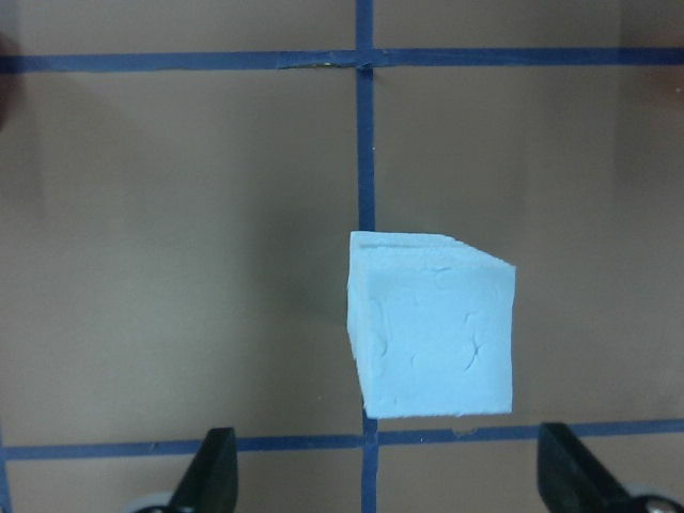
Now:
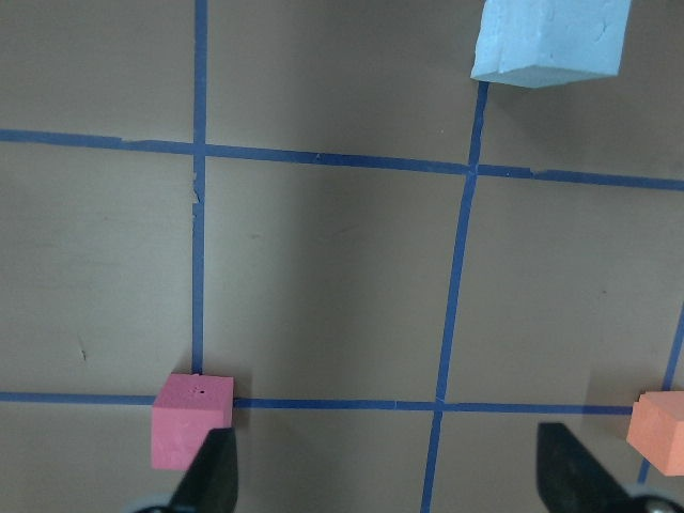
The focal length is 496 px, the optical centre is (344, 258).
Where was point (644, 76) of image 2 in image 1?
[598, 293]
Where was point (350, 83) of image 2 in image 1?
[183, 353]
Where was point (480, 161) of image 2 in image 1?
[380, 429]
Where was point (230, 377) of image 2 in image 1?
out of view
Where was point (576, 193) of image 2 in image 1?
[524, 454]
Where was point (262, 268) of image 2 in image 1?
out of view
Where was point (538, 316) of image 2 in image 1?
out of view
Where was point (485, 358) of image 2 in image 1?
out of view
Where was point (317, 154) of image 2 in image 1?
[154, 444]
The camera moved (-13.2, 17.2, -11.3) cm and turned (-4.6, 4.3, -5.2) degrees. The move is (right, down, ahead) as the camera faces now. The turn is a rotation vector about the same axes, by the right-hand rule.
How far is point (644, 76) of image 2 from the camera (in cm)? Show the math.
Same point in image 1: (598, 293)
Lens distortion: small
Corrected for the turn = (598, 293) rotated by (4.6, -4.3, 5.2) degrees = (550, 273)
Parallax in y = 273 - 76 = 197 px
Pixels from centre = 273 - 258 = 15 px
Depth = (focal length * move down - pixels from centre * move ahead) / parallax = (496 * 17.2 - 15 * (-11.3)) / 197 = (8531.2 - (-169.5)) / 197 = 8700.7 / 197 = 44.2 cm
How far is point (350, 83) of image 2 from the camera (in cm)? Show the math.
Same point in image 1: (183, 353)
Lens distortion: small
Corrected for the turn = (183, 353) rotated by (4.6, -4.3, 5.2) degrees = (136, 298)
Parallax in y = 298 - 83 = 215 px
Pixels from centre = 298 - 258 = 40 px
Depth = (focal length * move down - pixels from centre * move ahead) / parallax = (496 * 17.2 - 40 * (-11.3)) / 215 = (8531.2 - (-452)) / 215 = 8983.2 / 215 = 41.8 cm
